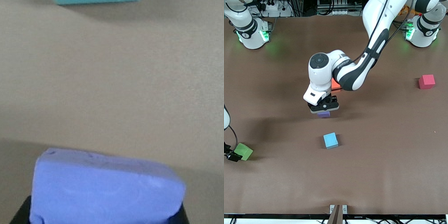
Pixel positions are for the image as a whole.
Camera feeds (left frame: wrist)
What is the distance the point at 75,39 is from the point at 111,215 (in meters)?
0.14

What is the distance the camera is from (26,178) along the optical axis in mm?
243

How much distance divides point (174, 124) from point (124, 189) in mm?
123

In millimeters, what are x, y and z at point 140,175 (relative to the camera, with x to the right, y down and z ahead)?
(11, 24, 131)

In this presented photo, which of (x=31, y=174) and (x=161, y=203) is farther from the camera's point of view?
(x=31, y=174)

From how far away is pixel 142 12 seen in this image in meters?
0.24

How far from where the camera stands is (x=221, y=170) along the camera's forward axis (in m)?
0.25

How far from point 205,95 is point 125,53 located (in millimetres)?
64

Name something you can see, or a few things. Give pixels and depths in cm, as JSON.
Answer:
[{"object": "small matte purple foam cube", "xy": [102, 219], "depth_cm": 13.0}]

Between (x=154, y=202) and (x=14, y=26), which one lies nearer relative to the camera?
(x=154, y=202)

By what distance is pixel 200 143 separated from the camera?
0.25m

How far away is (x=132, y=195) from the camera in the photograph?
0.427ft

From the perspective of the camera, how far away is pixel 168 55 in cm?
24.3

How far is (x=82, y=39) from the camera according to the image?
9.47 inches

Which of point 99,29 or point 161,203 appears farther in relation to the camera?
point 99,29

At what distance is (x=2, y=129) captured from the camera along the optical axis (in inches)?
9.51

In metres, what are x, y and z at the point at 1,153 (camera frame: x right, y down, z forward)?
(-0.076, 0.028, 0.242)

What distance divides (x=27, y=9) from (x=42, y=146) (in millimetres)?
96
